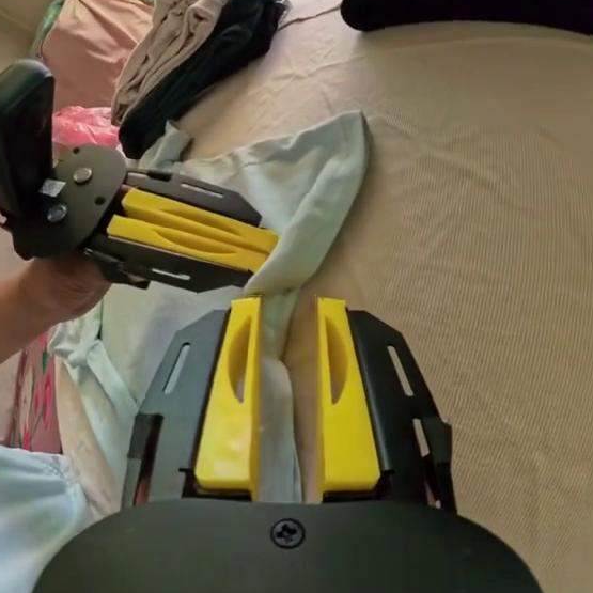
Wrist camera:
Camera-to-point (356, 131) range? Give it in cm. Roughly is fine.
around 21 cm
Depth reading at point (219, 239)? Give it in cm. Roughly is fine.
around 17 cm
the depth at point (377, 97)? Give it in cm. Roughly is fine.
around 23 cm
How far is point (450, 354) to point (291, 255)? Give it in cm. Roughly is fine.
around 11 cm
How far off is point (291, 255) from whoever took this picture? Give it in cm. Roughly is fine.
around 18 cm
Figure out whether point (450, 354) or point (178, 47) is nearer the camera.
point (450, 354)
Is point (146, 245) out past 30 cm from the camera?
no
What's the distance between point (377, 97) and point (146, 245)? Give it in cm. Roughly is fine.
around 23 cm
